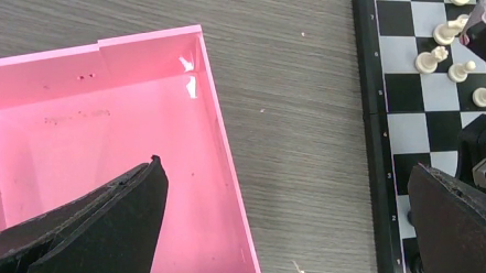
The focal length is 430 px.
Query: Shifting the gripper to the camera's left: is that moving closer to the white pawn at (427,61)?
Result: no
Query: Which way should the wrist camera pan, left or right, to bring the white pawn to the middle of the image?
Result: right
